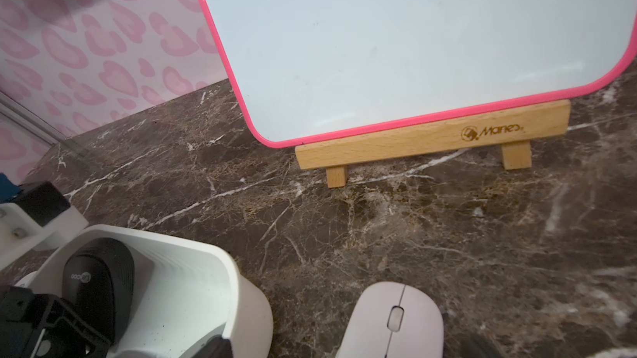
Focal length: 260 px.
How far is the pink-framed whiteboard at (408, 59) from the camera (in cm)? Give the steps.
Actual size: about 28.4 cm
Endpoints: (222, 59), (632, 59)
Size in the image = 632 - 222 = 410 px
Depth = focal length * actual size / size in the image = 260 * 28.4 / 410 = 18.0 cm
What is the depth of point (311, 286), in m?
0.22
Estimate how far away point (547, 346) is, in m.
0.15
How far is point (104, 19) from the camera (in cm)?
47.4
